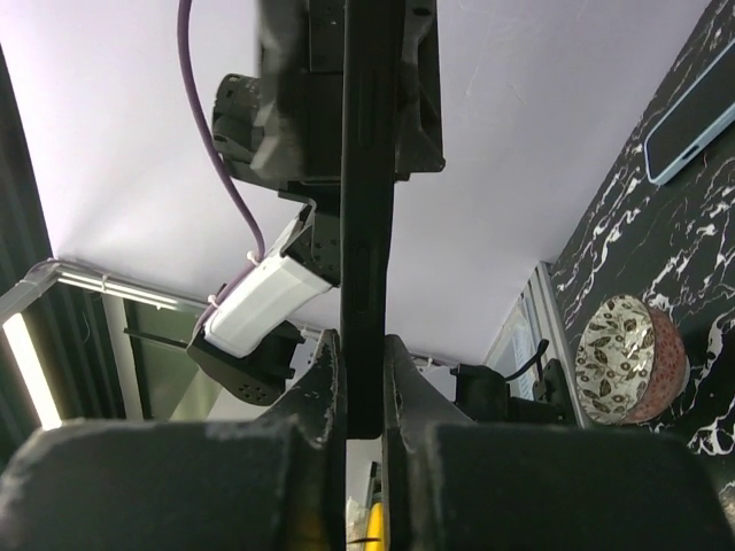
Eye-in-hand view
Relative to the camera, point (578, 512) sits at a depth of 29 millimetres.
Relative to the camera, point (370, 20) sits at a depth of 98 millimetres.
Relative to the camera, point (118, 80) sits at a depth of 669 millimetres.
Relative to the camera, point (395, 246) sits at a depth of 796 millimetres.
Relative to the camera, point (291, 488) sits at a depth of 46 millimetres.
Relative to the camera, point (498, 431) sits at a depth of 33 millimetres.
